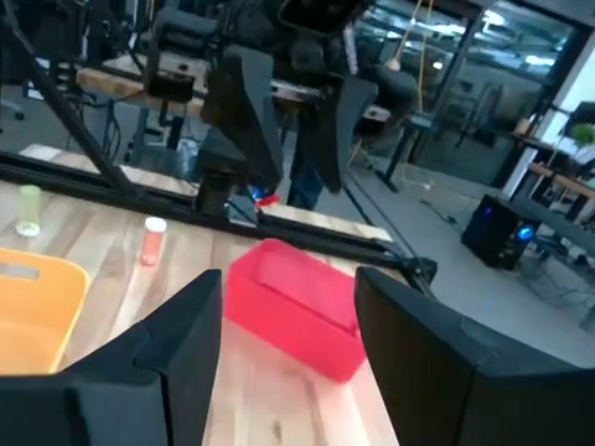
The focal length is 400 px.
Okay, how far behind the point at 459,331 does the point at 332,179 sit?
roughly 174 mm
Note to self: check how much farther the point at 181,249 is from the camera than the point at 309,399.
roughly 170 mm
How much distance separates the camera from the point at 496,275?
roughly 3262 mm
